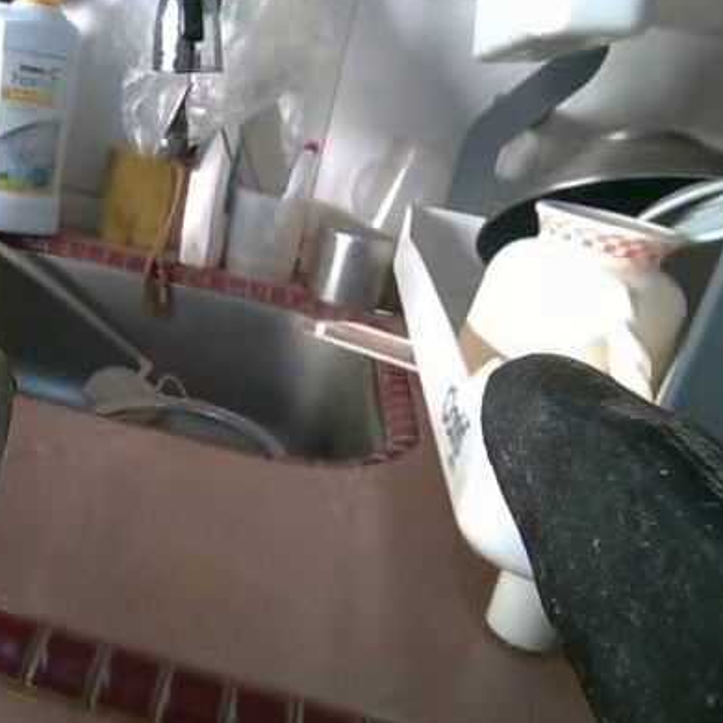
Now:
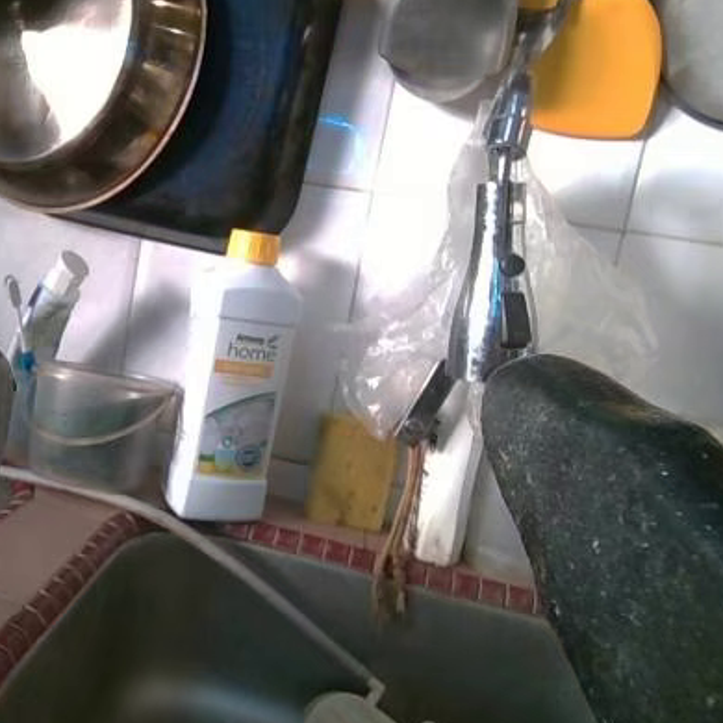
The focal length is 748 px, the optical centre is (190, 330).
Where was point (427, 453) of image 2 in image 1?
[190, 174]
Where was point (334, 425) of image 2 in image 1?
[120, 158]
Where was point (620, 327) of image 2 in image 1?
[308, 40]
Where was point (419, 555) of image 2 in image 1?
[182, 259]
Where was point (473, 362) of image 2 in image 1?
[167, 58]
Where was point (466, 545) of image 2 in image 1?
[224, 253]
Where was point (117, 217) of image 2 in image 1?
out of view
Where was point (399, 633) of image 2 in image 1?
[162, 319]
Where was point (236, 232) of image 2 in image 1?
out of view
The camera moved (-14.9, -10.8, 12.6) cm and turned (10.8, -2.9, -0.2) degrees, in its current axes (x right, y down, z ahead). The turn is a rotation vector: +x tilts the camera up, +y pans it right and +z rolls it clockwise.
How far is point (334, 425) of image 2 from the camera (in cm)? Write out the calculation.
In image 1: (120, 158)
Lens distortion: small
With the camera's turn undone = (120, 158) rotated by (-10.8, 2.9, 0.2) degrees = (160, 302)
Disparity in x = 160 - 334 = -174 px
Pixels from centre = 160 - 190 = -30 px
Depth = (focal length × move right - pixels from centre × move ahead) / disparity = (748 × (-14.9) - (-30) × 12.6) / (-174) = (-11145.2 - (-378)) / (-174) = -10767.2 / (-174) = 61.9 cm
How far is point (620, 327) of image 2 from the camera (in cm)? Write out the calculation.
In image 1: (308, 40)
Lens distortion: small
With the camera's turn undone = (308, 40) rotated by (-10.8, 2.9, 0.2) degrees = (341, 191)
Disparity in x = 341 - 620 = -279 px
Pixels from centre = 341 - 190 = 151 px
Depth = (focal length × move right - pixels from centre × move ahead) / disparity = (748 × (-14.9) - 151 × 12.6) / (-279) = (-11145.2 - 1902.6) / (-279) = -13047.8 / (-279) = 46.8 cm
